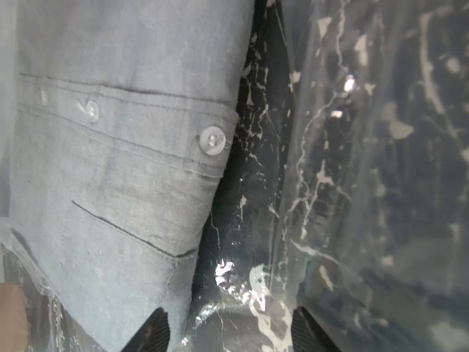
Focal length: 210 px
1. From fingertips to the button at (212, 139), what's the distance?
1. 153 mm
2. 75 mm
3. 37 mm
2
